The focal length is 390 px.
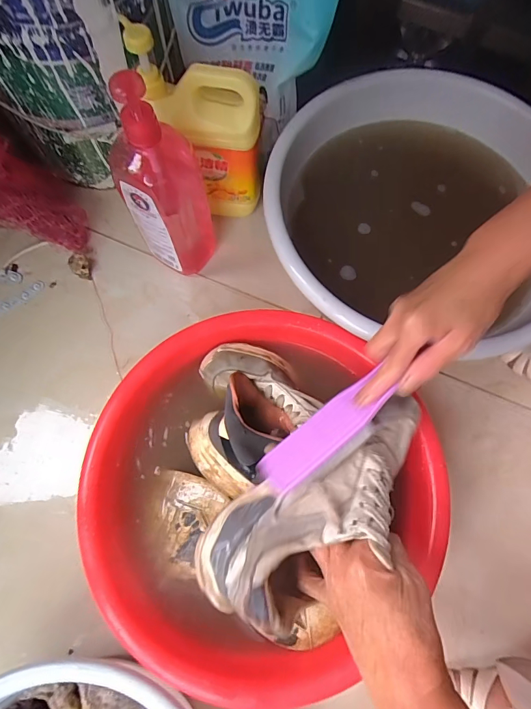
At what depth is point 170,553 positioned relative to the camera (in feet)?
1.37

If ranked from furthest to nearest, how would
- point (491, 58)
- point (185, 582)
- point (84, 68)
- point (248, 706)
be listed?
point (491, 58), point (84, 68), point (185, 582), point (248, 706)

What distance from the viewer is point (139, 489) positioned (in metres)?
0.43

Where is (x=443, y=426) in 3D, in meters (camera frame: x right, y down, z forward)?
(0.243, 0.098, 0.538)

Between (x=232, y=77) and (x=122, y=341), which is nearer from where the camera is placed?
(x=232, y=77)

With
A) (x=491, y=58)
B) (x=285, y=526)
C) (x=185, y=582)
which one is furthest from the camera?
(x=491, y=58)

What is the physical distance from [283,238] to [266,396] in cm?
18.6

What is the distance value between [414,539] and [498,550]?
199 millimetres

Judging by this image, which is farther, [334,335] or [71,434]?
[71,434]

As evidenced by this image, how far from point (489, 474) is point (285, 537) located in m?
0.36

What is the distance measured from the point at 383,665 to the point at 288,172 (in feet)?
1.77

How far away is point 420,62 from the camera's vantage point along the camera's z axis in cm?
59.1

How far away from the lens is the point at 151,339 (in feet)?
1.88

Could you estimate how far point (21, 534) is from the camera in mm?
499

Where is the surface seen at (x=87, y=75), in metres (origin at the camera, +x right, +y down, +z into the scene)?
(-0.210, -0.328, 0.463)

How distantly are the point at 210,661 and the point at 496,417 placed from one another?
464 mm

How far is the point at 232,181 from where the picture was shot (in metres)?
0.55

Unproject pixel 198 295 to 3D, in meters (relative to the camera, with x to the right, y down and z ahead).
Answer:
(-0.102, -0.089, 0.593)

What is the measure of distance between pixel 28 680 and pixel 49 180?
1.993 ft

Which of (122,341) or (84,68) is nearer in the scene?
(84,68)

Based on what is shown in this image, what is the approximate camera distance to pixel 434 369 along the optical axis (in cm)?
32.0

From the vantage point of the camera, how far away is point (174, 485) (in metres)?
0.43

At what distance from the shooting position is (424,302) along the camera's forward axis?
1.020 ft
